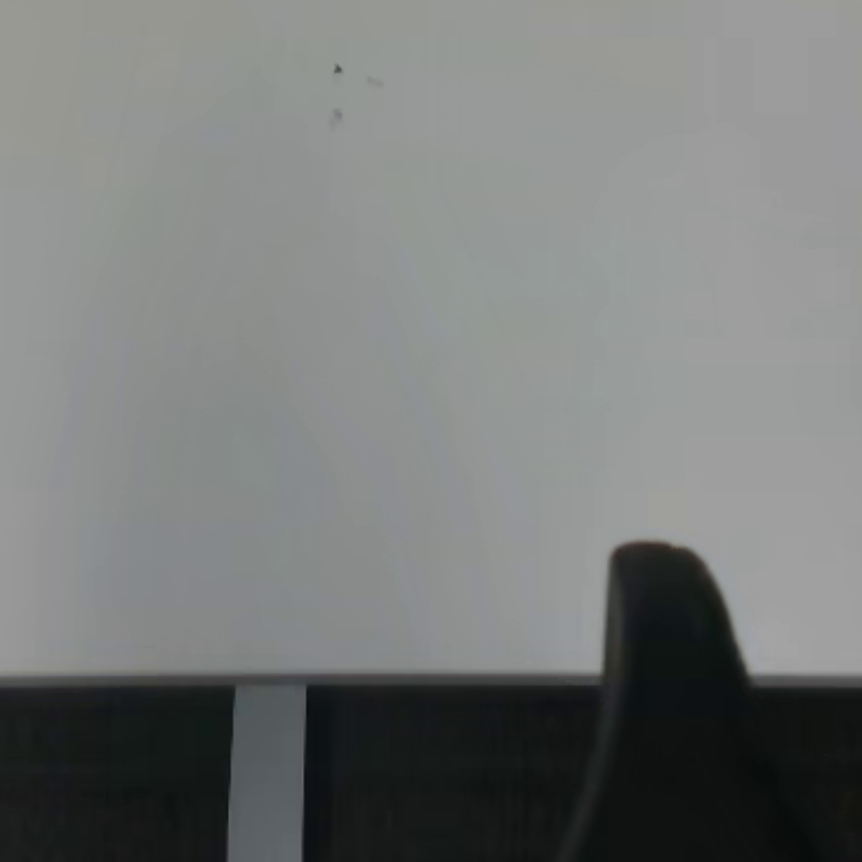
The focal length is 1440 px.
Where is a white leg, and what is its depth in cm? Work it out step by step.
Pixel: (267, 794)
Edge pixels: (231, 775), (302, 776)
Apparent size = √((302 - 231)² + (776 - 775)²) = 71 px
Real size ≈ 6.2 cm
Distance from the camera = focal length × real size / apparent size = 1440 × 6.2 / 71 = 125.7 cm
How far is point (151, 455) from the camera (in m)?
0.496
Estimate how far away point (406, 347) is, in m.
0.510
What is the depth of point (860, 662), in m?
0.456
